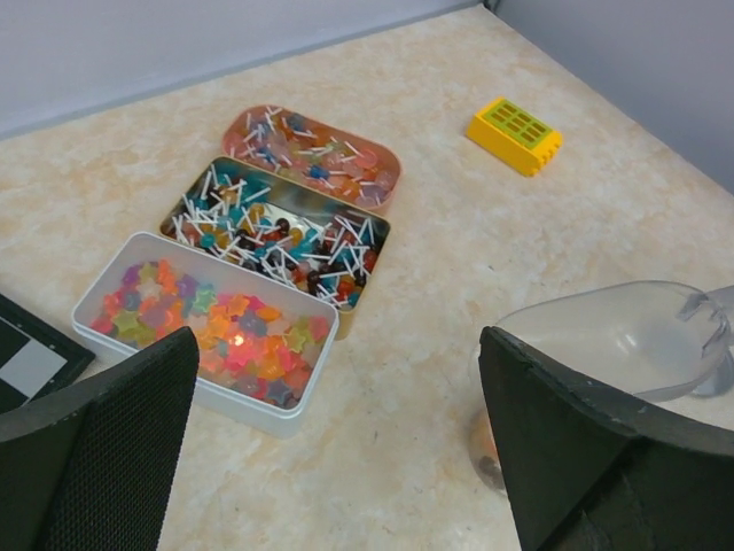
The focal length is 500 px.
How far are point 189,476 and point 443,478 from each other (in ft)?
0.65

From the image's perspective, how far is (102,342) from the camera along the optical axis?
0.36 m

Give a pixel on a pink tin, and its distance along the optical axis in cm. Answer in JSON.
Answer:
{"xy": [312, 155], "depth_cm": 52.9}

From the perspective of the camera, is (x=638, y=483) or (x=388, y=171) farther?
(x=388, y=171)

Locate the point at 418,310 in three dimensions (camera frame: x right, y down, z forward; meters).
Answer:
(0.049, 0.034, 0.485)

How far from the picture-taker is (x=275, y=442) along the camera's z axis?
0.39 metres

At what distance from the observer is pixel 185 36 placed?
592 mm

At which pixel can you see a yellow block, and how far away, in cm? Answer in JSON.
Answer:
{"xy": [515, 121], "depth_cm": 62.3}

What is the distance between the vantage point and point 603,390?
99mm

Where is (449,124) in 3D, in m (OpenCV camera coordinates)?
(0.105, -0.196, 0.650)

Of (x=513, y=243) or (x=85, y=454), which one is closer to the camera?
(x=85, y=454)

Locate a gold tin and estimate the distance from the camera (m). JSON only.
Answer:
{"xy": [280, 235], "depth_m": 0.489}

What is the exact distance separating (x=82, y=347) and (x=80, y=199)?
18.0 centimetres

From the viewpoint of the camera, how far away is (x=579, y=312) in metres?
0.26

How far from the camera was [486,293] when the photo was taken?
51.2 centimetres

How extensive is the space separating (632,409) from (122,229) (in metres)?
0.49

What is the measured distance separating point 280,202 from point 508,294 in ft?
0.82

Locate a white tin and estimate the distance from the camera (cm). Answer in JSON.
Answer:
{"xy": [211, 327], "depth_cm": 41.8}

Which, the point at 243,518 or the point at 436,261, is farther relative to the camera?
the point at 436,261

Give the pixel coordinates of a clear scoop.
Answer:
(624, 339)

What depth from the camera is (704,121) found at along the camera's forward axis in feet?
2.34

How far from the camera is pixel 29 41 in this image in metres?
0.49
